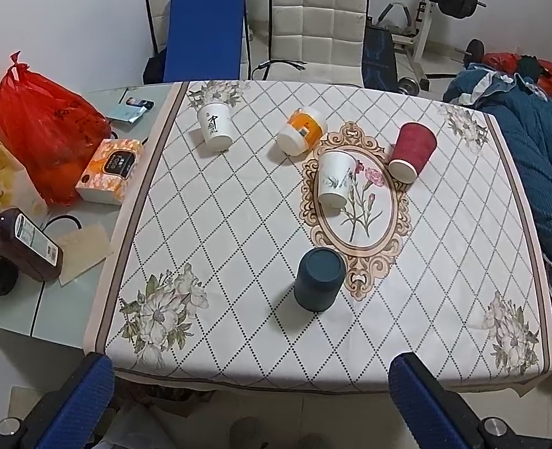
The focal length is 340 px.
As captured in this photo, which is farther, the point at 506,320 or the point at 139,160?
the point at 139,160

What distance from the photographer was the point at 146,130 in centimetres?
73.7

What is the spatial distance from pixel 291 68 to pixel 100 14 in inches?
31.93

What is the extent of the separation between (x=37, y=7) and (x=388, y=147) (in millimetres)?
912

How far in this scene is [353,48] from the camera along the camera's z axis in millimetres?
1306

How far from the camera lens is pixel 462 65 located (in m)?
2.278

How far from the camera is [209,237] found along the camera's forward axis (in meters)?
0.591

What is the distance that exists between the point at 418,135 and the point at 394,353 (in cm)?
42.2

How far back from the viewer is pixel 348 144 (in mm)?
711

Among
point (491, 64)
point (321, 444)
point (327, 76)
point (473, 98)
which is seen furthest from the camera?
point (491, 64)

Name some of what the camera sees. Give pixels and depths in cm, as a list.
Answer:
- red ribbed cup (411,153): 62.1 cm
- red bag (44,124): 53.8 cm
- tissue box (110,171): 60.6 cm
- white flowered cup (334,179): 58.9 cm
- patterned tablecloth (247,234): 59.5 cm
- dark teal cup (319,280): 44.2 cm

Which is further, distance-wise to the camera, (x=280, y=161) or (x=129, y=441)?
(x=129, y=441)

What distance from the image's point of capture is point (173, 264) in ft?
1.854

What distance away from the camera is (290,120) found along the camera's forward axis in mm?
653

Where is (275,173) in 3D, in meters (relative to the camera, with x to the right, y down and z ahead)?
(0.000, -0.100, 0.666)

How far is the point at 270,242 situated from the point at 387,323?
0.243m

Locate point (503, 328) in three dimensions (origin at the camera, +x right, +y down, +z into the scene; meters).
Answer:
(0.433, 0.180, 0.508)

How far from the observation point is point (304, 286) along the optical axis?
47.3 centimetres
